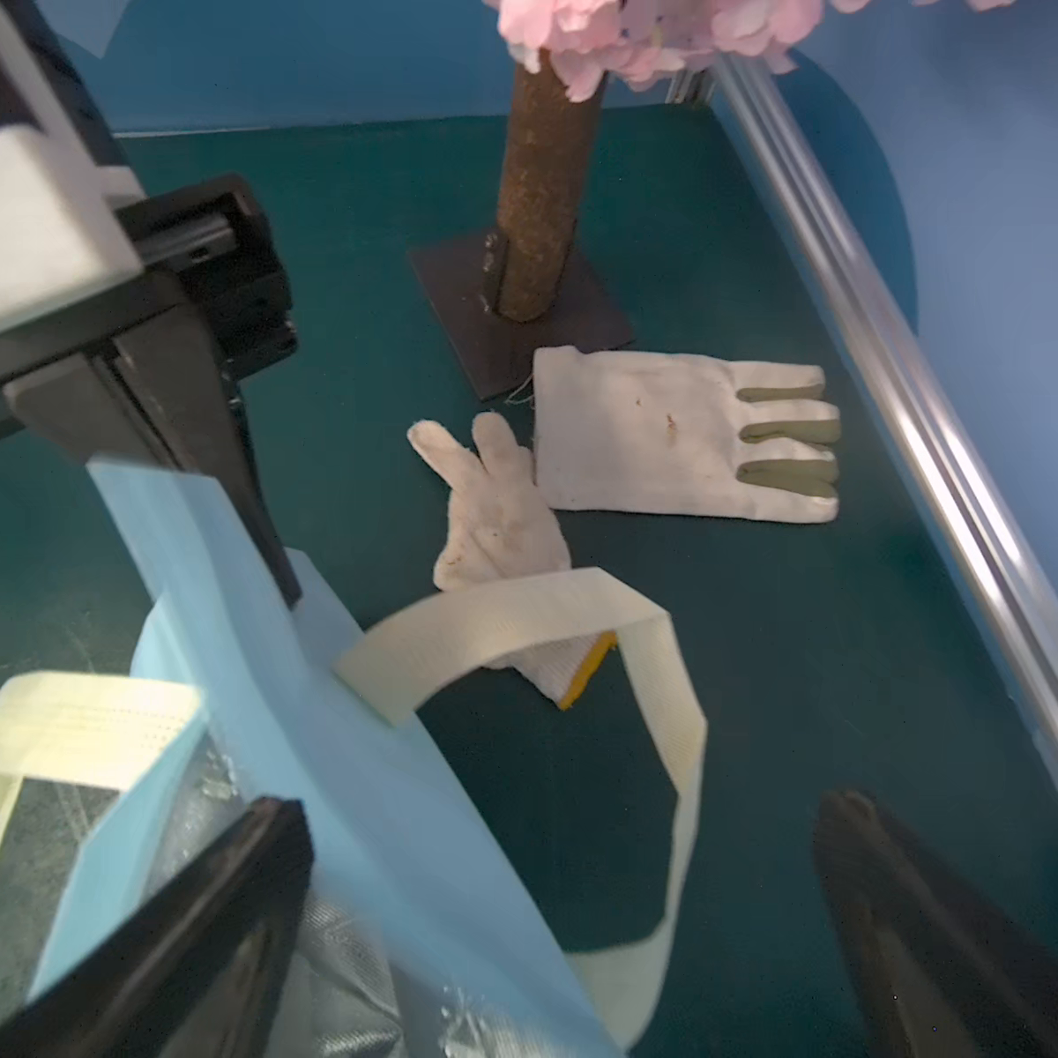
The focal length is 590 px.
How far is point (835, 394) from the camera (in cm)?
51.8
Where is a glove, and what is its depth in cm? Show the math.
Position in the image: (660, 431)
Endpoints: (536, 426), (832, 442)
Apparent size = √((832 − 536)² + (442 − 426)²) = 296 px
Actual size ≈ 24.5 cm
Distance from the camera = focal length × actual size / apparent size = 590 × 24.5 / 296 = 48.8 cm
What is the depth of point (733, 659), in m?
0.41
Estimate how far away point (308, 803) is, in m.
0.11
